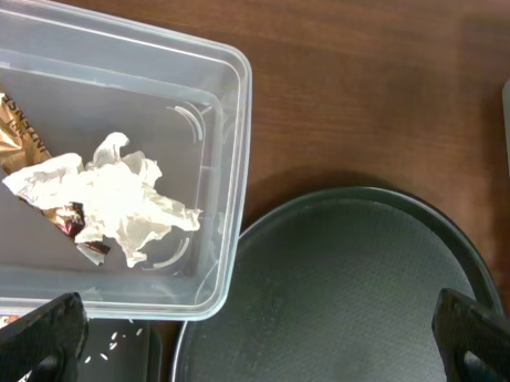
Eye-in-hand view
> how far is the gold-brown wrapper at 14,145 off the gripper centerline, left or right? Roughly is fine. Don't use digits.
Left one hundred ninety-five millimetres.
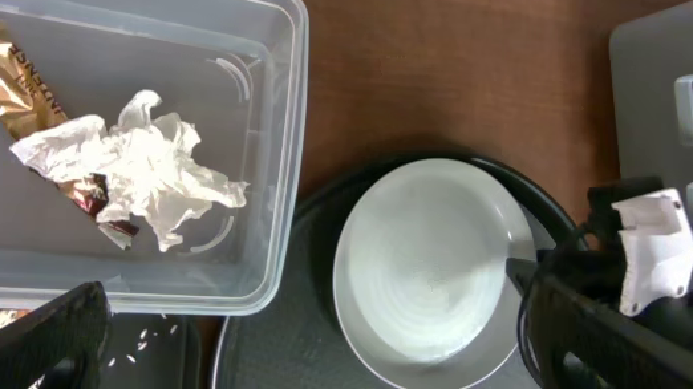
> how far is the gold-brown wrapper at 24,105 off the gripper centerline, left or right? Roughly is fine. Don't use digits.
Left one hundred ninety-five millimetres.
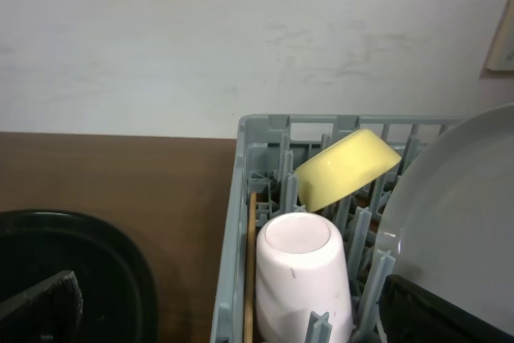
> how far is the cup at 301,276 off the gripper centerline, left or right? Roughly is fine. Don't use digits.
Right forty-six millimetres.
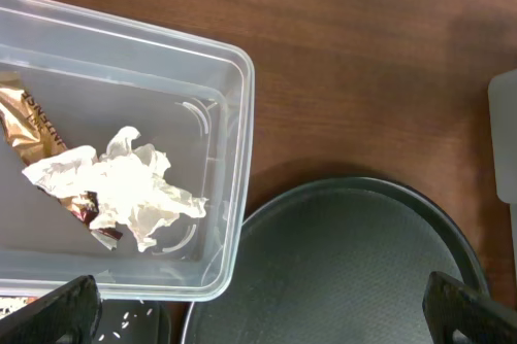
> how far is the gold-brown wrapper at 33,138 off the gripper centerline, left or right? Roughly is fine. Don't use digits.
Left one hundred ninety-five millimetres.
